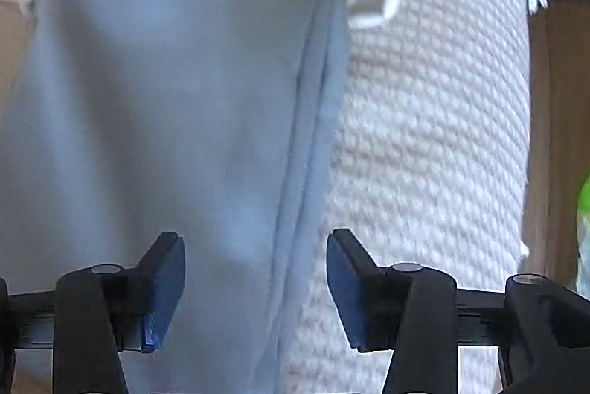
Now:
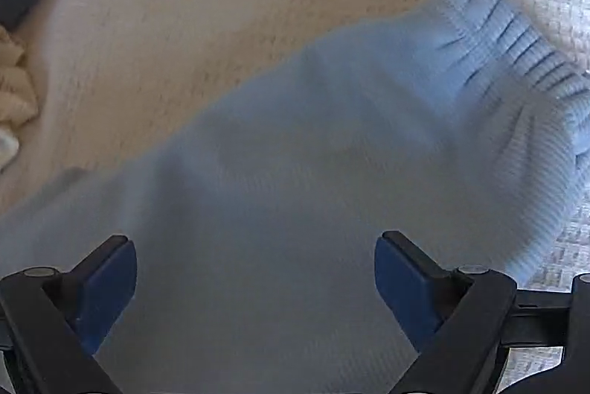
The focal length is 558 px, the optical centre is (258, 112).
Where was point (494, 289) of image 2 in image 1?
on the gripper
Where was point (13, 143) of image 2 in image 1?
out of view
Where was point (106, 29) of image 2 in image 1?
out of view
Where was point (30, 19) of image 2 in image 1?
out of view
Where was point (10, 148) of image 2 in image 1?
out of view
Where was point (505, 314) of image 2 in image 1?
on the gripper
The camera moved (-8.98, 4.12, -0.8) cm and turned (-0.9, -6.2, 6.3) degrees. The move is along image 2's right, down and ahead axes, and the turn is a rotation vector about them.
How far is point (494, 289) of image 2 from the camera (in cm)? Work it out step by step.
Match in image 1: it moves with the camera, so can't triangulate
Depth ≈ 8.7 cm
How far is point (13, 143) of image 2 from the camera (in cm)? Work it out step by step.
Match in image 1: out of view, so can't triangulate
Depth ≈ 37.5 cm
